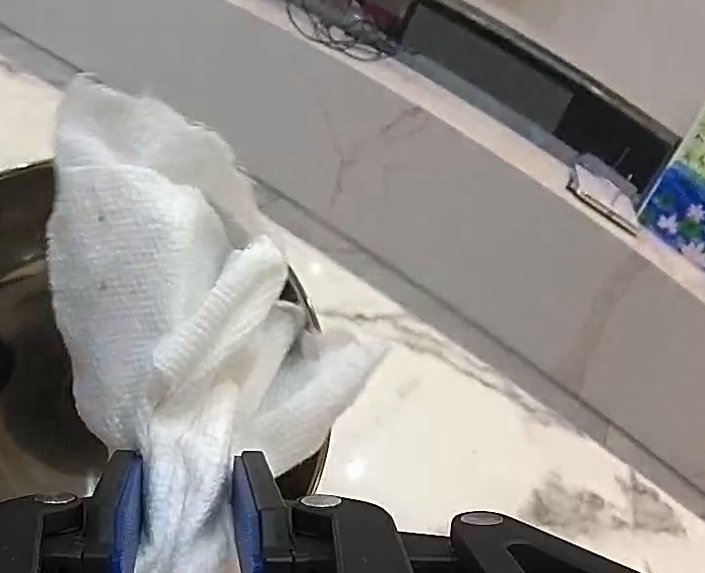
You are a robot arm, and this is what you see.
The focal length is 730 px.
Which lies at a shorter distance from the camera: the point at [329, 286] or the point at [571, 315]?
point at [329, 286]
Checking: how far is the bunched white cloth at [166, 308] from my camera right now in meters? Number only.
0.14
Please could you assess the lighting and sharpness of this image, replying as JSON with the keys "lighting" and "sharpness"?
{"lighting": "bright", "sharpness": "slightly soft"}
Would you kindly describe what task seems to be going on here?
The gripper is holding a white cloth over a round metal vessel, perhaps to wipe it.
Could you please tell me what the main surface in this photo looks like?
White, marble-patterned surface with dark veins
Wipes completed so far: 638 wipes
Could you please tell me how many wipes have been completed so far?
638 wipes
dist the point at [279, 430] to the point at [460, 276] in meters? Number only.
1.25
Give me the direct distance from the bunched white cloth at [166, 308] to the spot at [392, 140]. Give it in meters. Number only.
1.24
